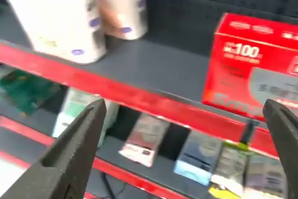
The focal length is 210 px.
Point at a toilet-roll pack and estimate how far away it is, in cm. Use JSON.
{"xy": [60, 25], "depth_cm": 36.1}
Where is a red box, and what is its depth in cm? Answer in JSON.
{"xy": [295, 70], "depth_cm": 24.9}
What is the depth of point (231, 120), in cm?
32.8
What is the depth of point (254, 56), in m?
0.256
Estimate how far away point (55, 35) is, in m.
0.382
